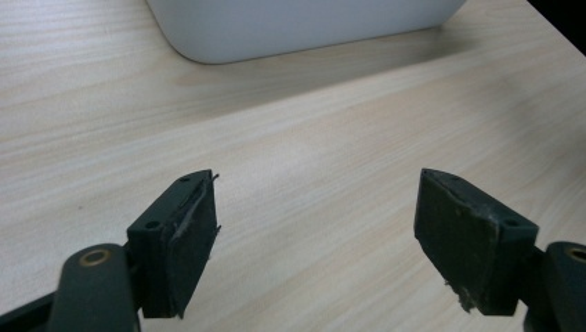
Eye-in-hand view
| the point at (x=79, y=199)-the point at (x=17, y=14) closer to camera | The point at (x=79, y=199) |
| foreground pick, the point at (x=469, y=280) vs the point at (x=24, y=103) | The point at (x=469, y=280) |
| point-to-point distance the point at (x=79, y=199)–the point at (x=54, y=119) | 1.9in |
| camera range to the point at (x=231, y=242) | 6.0in |
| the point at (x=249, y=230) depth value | 6.2in |
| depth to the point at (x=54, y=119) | 6.0in |
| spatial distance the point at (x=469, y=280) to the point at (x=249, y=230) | 4.2in |
